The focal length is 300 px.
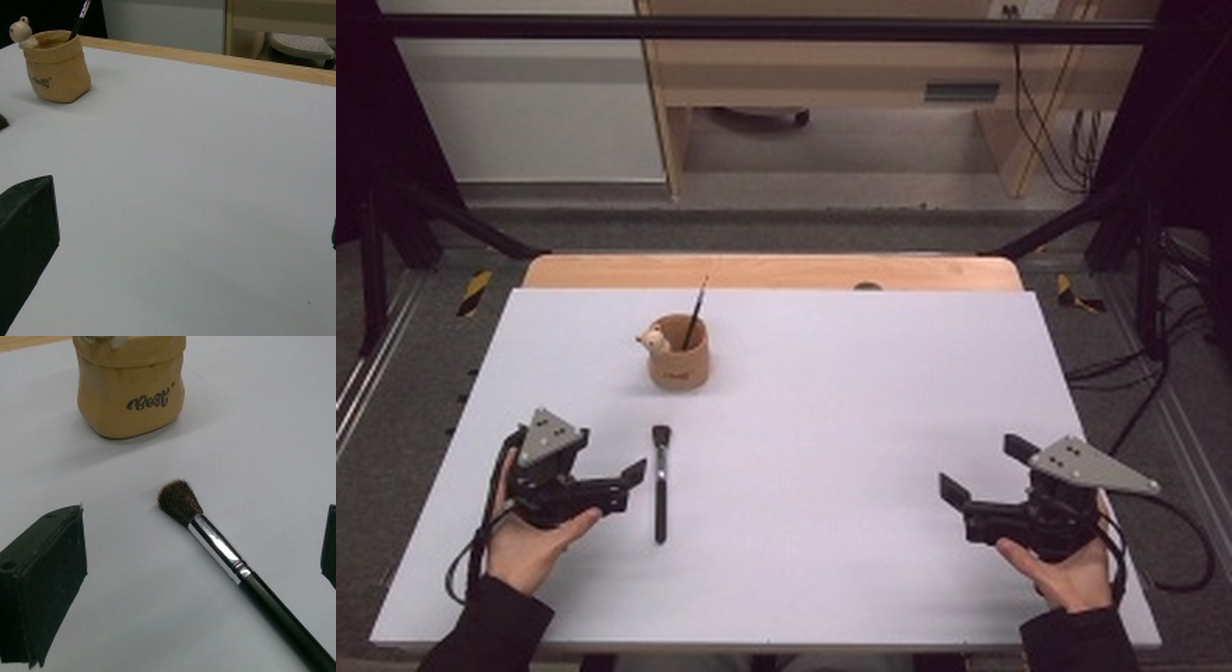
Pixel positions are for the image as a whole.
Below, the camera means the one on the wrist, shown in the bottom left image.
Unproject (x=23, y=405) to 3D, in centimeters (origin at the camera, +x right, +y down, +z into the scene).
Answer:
(-12.6, -8.6, 26.6)

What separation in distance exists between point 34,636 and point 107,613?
0.309ft

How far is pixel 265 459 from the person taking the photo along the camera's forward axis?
233mm

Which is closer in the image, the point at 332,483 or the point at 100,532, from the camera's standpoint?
the point at 100,532

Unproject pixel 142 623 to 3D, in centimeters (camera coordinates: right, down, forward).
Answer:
(-1.3, 6.1, 15.5)

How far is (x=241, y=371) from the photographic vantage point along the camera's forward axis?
1.030 feet

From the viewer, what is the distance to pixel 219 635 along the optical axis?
0.153 metres

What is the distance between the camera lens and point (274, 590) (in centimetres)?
16.9

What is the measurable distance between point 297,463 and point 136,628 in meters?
0.168

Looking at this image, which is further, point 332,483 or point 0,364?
point 0,364

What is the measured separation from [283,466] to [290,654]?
0.438 feet

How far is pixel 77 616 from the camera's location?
0.515 feet

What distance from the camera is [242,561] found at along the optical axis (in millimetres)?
168

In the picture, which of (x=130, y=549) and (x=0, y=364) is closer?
(x=130, y=549)

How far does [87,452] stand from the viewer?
232 millimetres

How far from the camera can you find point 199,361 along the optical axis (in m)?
0.323

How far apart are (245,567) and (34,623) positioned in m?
0.122
